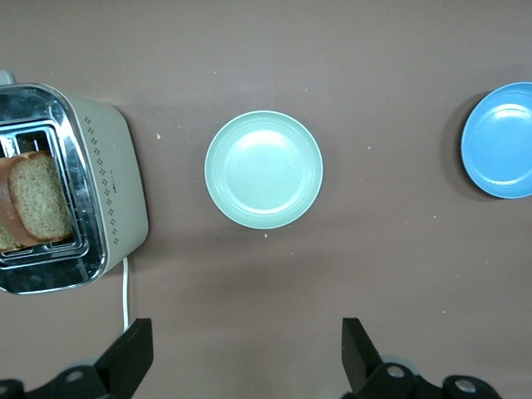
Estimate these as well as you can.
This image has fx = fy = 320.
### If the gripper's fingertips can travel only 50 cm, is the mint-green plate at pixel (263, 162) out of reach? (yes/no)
no

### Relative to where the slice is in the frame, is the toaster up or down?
up

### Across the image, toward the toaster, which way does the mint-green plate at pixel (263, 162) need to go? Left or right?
left

